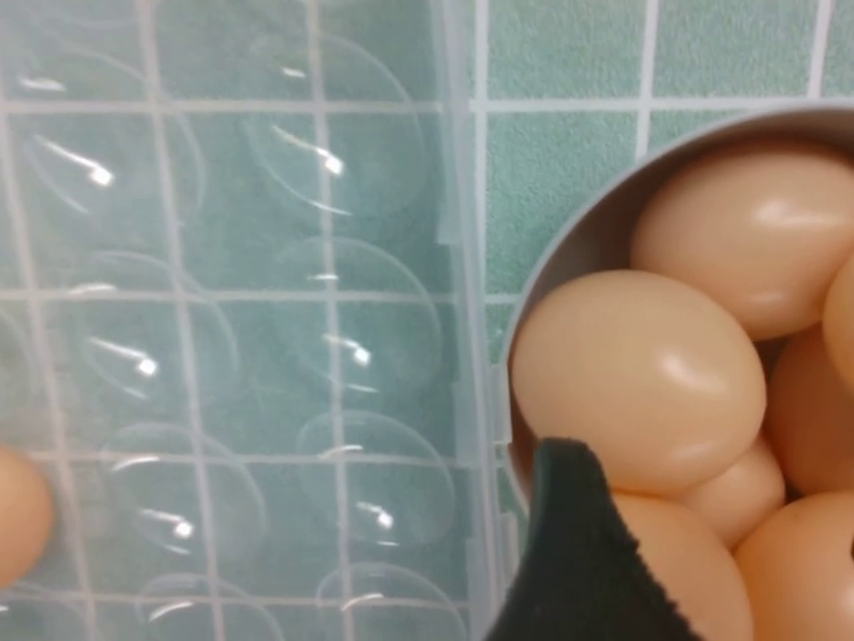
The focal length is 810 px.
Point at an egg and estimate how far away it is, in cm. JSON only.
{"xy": [751, 226], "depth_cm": 16.4}
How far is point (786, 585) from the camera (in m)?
0.158
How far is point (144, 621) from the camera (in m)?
0.248
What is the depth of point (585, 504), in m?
0.093
